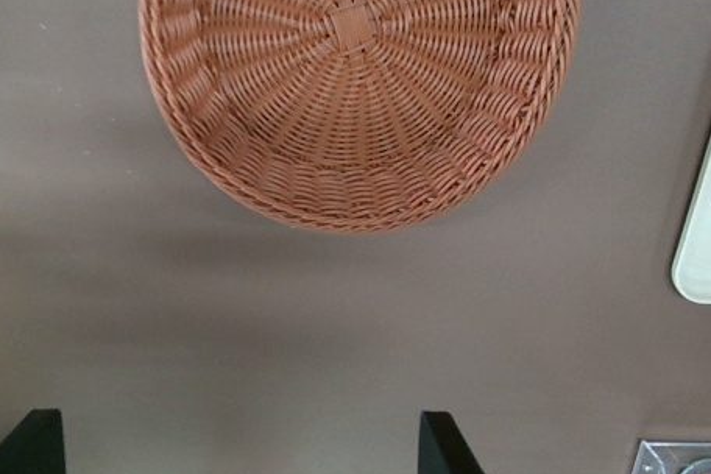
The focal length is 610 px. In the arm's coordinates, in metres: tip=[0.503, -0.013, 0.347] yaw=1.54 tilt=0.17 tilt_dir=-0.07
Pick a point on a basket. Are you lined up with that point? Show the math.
Basket: pixel (360, 7)
Where the gripper would land: (275, 153)
Error right in the image ≈ 0.065 m
Error up in the image ≈ 0.109 m
Image right, in the arm's axes = (cos(yaw), sin(yaw)) = (cos(1.54), sin(1.54)) = (0.031, 1.000)
Image up, in the arm's axes = (-sin(yaw), cos(yaw)) = (-1.000, 0.031)
Move = error right × image right + error up × image up = 0.065 × (0.031, 1.000) + 0.109 × (-1.000, 0.031) = (-0.107, 0.068) m
Goal = tip + move = (0.503, -0.013) + (-0.107, 0.068) = (0.396, 0.055) m
Length of the move = √((-0.107)² + 0.068²) = 0.127 m
Lined up (within 0.02 m)? 0.127 ≥ 0.02, so no
